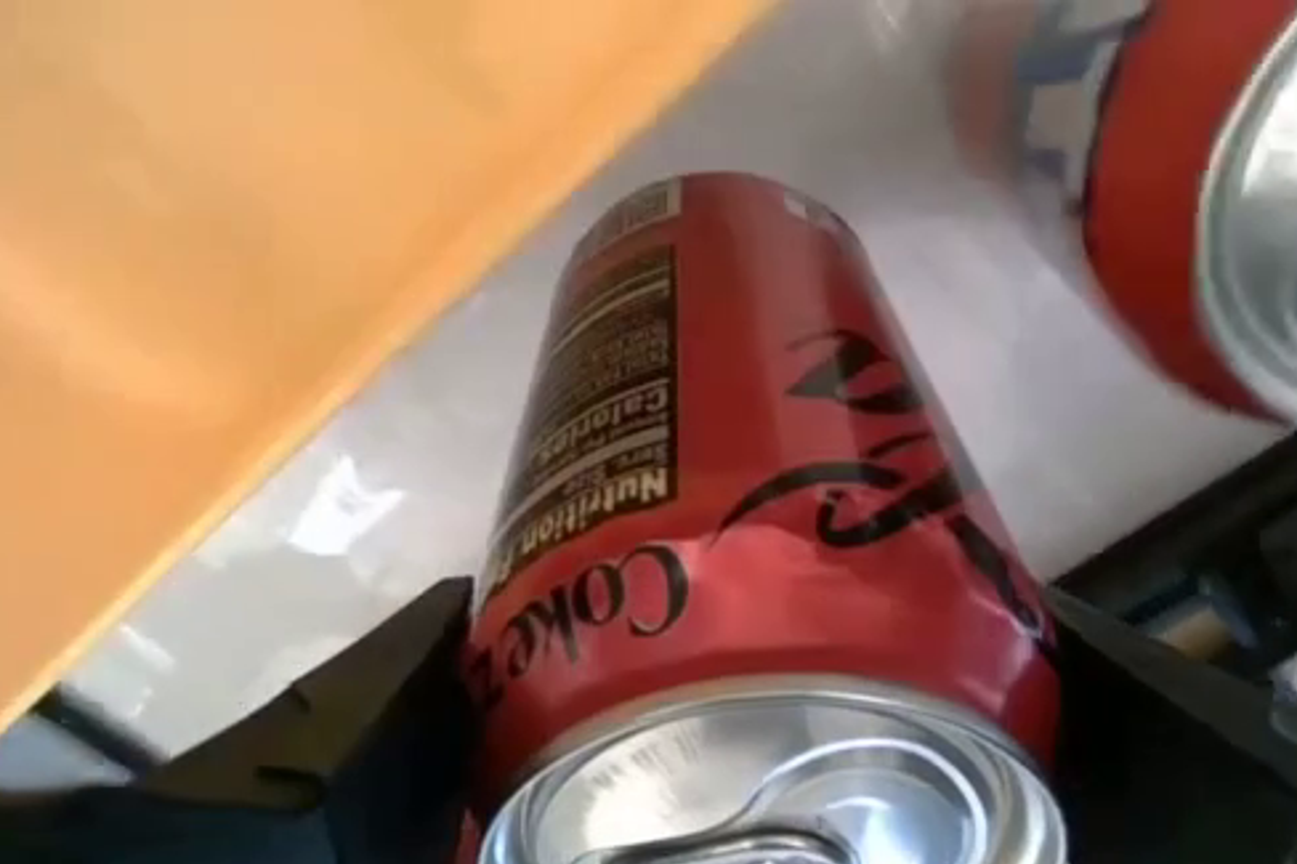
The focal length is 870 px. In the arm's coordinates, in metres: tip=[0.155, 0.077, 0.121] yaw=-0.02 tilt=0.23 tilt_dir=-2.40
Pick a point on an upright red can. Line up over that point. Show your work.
Upright red can: at (753, 695)
Going straight down, the gripper lands at: (782, 630)
Error right in the image ≈ 0.001 m
Error up in the image ≈ 0.021 m (measured in the arm's xy plane; from this camera angle, the point appears below the landing spot)
Image right, in the arm's axes = (cos(yaw), sin(yaw)) = (cos(-0.02), sin(-0.02)) = (1.000, -0.020)
Image up, in the arm's axes = (-sin(yaw), cos(yaw)) = (0.020, 1.000)
Move = error right · image right + error up · image up = 0.001 · (1.000, -0.020) + 0.021 · (0.020, 1.000) = (0.001, 0.021) m
Goal = tip + move = (0.155, 0.077) + (0.001, 0.021) = (0.156, 0.098) m
Distance to move = √(0.001² + 0.021²) = 0.021 m
Already lined up (within 0.02 m)? 0.021 ≥ 0.02, so no
